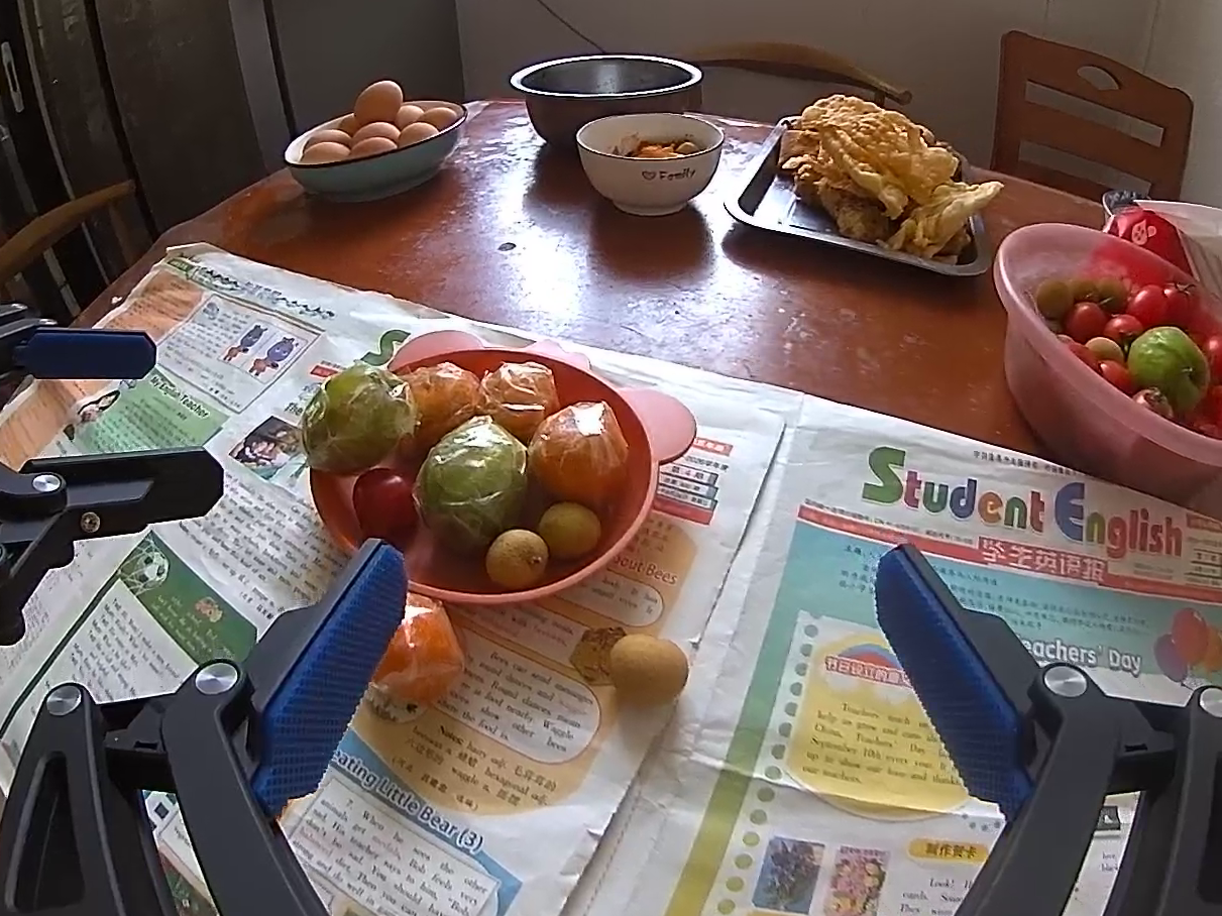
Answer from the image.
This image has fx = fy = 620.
Is the white bowl at (x=649, y=189) too wide to fit in a gripper that opens to 5.4 inches? (Y/N)

N

Which is true of the steel bowl at (x=587, y=75) compared with the orange bowl at (x=655, y=425): it is farther from the camera, or it is closer to the camera?

farther

Suppose the orange bowl at (x=655, y=425) doesn't move. Would the white bowl at (x=649, y=189) have to travel farther from the camera or closer to the camera to reach it?

closer

Using the steel bowl at (x=587, y=75) as the anchor, which vertical direction in the image is the orange bowl at (x=655, y=425)? Answer up or down.

down

In the photo, compared with the orange bowl at (x=655, y=425), is the white bowl at (x=649, y=189) down or up?

up

